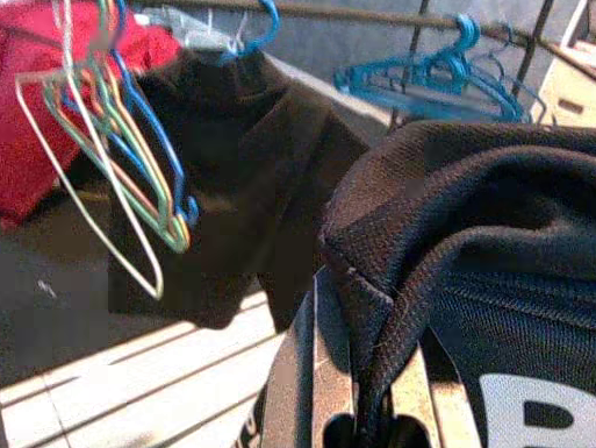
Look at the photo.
[INFO] the point at [406, 362] depth (centimetres): 7.1
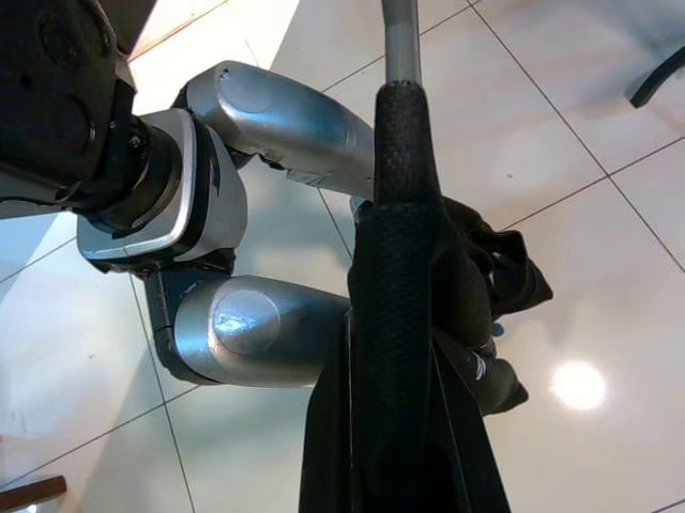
[INFO] the point at [185, 221] depth (centimetres): 27.2
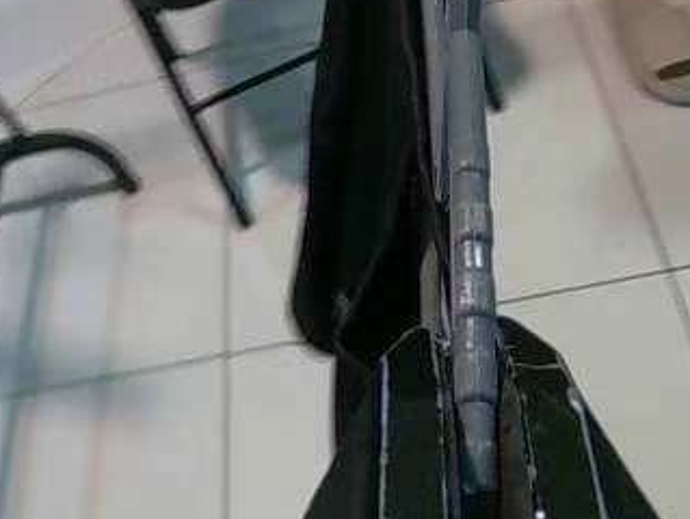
[INFO] the point at [228, 230] depth (centimetres): 114.8
